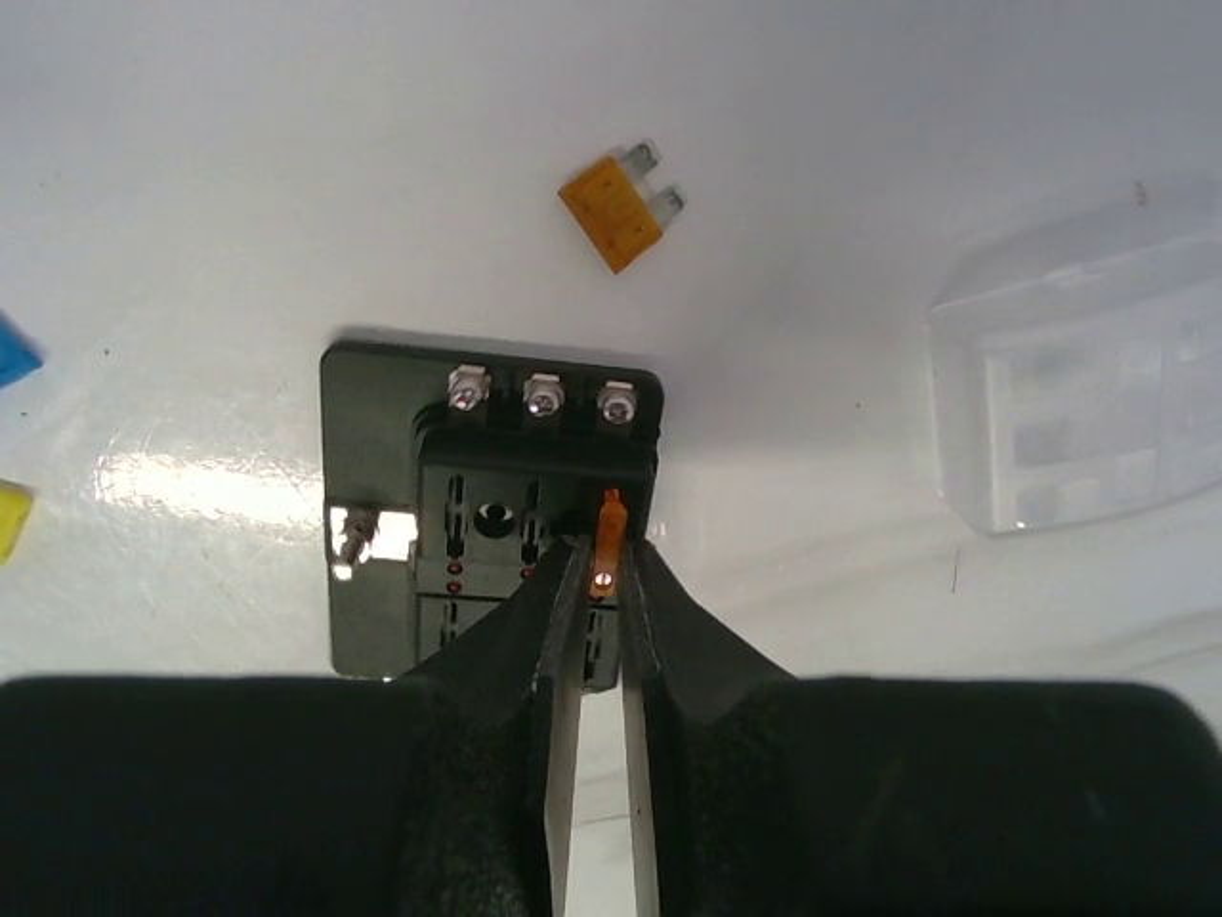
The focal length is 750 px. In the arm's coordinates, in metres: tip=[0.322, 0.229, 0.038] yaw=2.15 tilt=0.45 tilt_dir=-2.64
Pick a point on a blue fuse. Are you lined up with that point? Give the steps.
Blue fuse: pixel (20, 362)
Where the gripper would land: (588, 554)
Error right in the picture ~ -0.112 m
Error up in the picture ~ 0.036 m
Picture right, in the arm's axes = (cos(yaw), sin(yaw)) = (cos(2.15), sin(2.15)) = (-0.547, 0.837)
Picture up, in the arm's axes = (-sin(yaw), cos(yaw)) = (-0.837, -0.547)
Move = error right * picture right + error up * picture up = -0.112 * (-0.547, 0.837) + 0.036 * (-0.837, -0.547) = (0.031, -0.113) m
Goal = tip + move = (0.322, 0.229) + (0.031, -0.113) = (0.353, 0.116) m
Distance to move = sqrt(0.031**2 + (-0.113)**2) = 0.117 m
Lined up (within 0.02 m)? 0.117 >= 0.02, so no
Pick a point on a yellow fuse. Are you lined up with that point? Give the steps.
Yellow fuse: pixel (625, 224)
Where the gripper would land: (588, 554)
Error right in the picture ~ 0.008 m
Error up in the picture ~ 0.060 m
Picture right, in the arm's axes = (cos(yaw), sin(yaw)) = (cos(2.15), sin(2.15)) = (-0.547, 0.837)
Picture up, in the arm's axes = (-sin(yaw), cos(yaw)) = (-0.837, -0.547)
Move = error right * picture right + error up * picture up = 0.008 * (-0.547, 0.837) + 0.060 * (-0.837, -0.547) = (-0.055, -0.026) m
Goal = tip + move = (0.322, 0.229) + (-0.055, -0.026) = (0.267, 0.203) m
Distance to move = sqrt((-0.055)**2 + (-0.026)**2) = 0.061 m
Lined up (within 0.02 m)? 0.061 >= 0.02, so no
